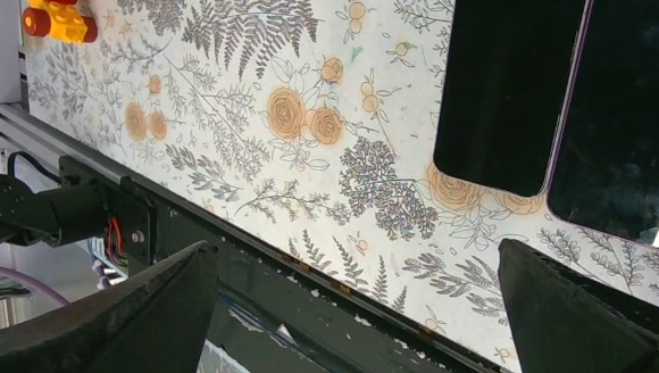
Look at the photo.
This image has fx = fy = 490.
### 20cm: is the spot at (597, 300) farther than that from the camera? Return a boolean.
False

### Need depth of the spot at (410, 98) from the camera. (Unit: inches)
12.2

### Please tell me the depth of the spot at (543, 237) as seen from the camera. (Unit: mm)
273

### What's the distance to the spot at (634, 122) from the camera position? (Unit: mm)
226

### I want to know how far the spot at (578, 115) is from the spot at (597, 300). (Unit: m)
0.179

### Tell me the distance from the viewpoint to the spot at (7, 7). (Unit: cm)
71.9

